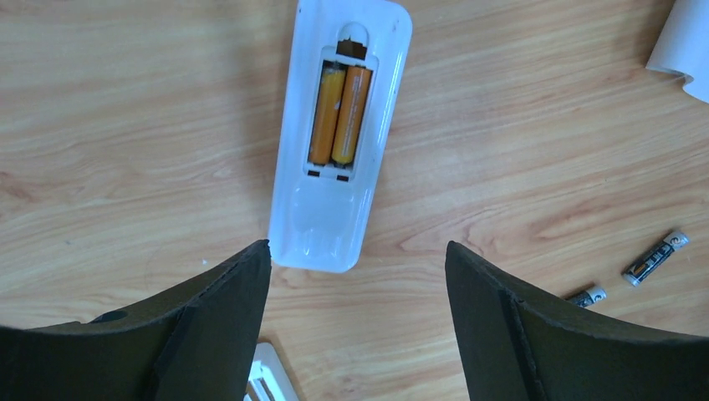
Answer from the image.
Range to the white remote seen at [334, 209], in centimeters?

Approximately 17.4cm.

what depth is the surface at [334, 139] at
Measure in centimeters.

The depth is 16.4cm.

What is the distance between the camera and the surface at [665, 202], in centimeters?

It's 21.8cm away.

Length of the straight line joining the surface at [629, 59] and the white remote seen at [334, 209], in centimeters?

Roughly 16.7cm.

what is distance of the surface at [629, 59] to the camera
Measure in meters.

Looks like 0.181m.

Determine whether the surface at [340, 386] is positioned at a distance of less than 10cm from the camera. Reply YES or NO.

NO

